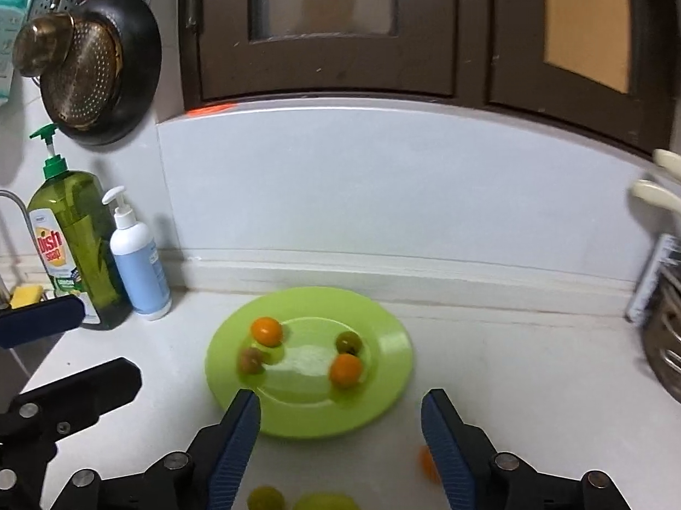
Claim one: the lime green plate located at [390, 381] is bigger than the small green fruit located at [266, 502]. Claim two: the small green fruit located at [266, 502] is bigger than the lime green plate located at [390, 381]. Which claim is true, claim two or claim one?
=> claim one
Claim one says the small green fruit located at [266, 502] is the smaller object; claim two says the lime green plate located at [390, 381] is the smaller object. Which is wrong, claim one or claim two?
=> claim two
